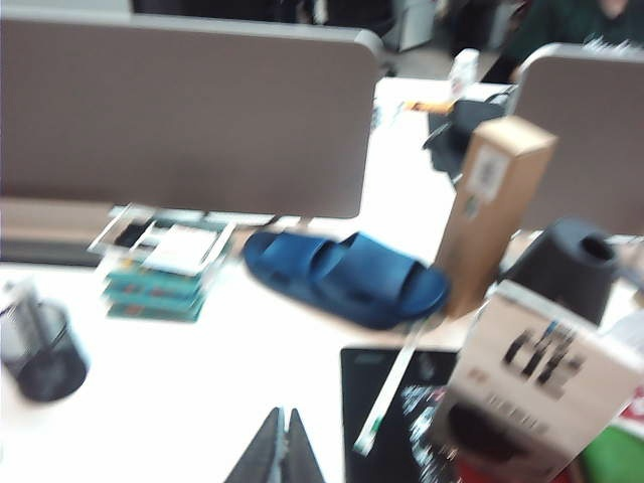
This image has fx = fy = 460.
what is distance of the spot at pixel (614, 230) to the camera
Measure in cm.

Approx. 80.6 cm

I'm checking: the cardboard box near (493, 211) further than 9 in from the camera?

Yes

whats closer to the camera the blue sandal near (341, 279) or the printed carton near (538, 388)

The printed carton

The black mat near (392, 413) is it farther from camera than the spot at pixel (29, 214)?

No

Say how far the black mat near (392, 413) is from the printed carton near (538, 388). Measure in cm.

Approx. 21.6 cm

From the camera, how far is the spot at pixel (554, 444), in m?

Approx. 0.413 m

